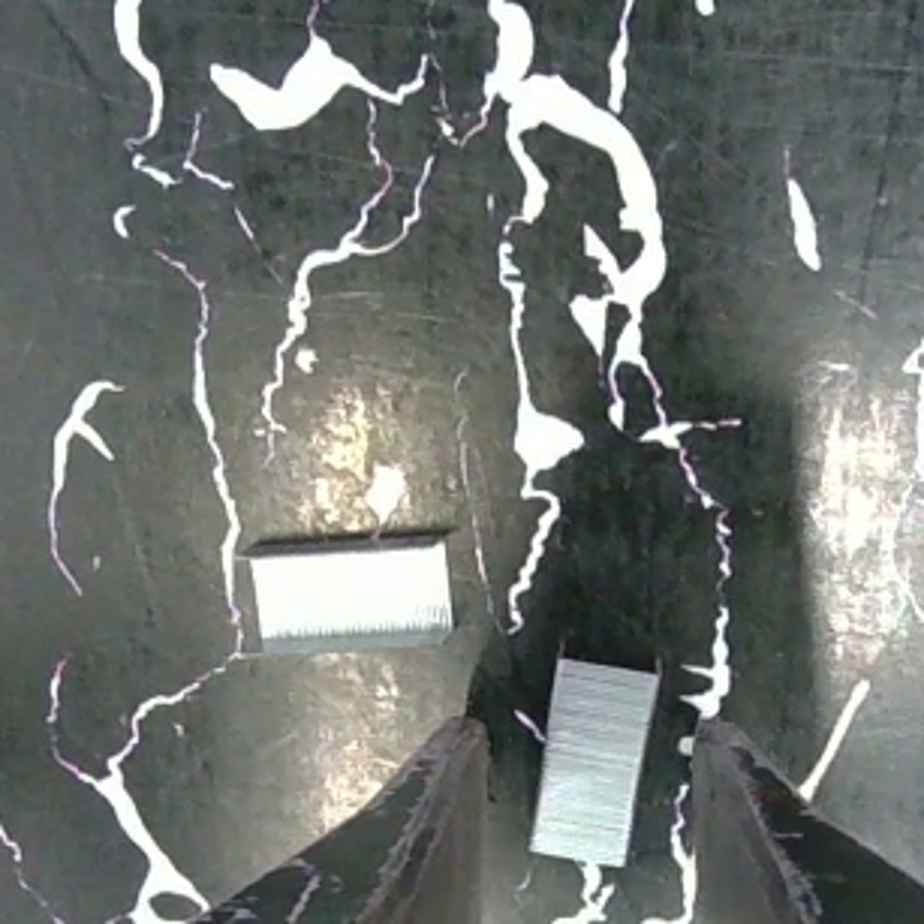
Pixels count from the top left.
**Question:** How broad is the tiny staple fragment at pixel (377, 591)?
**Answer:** 1.4 cm

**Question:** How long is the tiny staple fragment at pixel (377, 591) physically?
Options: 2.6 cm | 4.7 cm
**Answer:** 2.6 cm

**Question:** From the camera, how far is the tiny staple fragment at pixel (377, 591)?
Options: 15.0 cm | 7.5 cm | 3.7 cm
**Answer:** 15.0 cm

